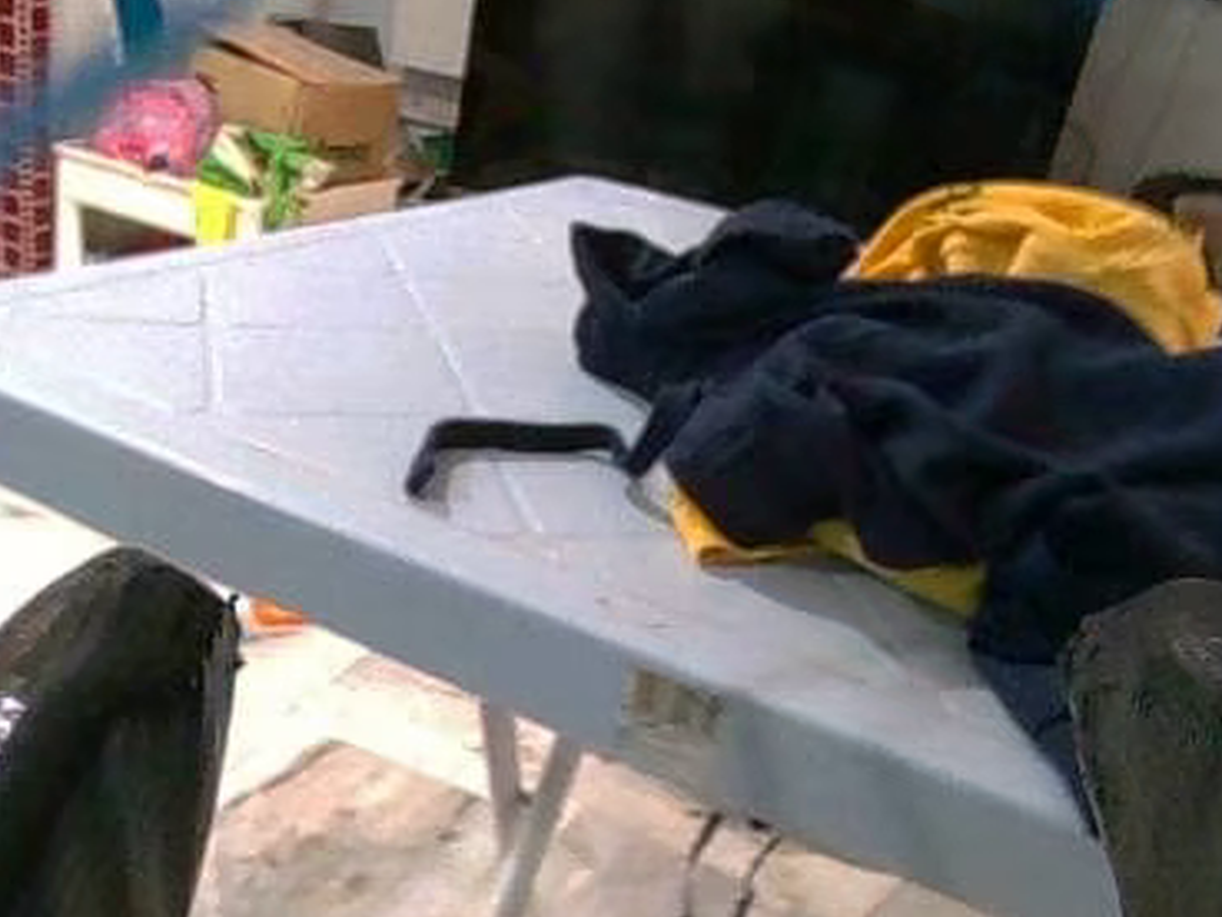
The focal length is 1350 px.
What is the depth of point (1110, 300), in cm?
48.9
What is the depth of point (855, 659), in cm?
41.1
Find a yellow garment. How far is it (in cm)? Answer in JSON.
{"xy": [1044, 237], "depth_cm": 55.3}
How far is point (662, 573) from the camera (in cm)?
44.0
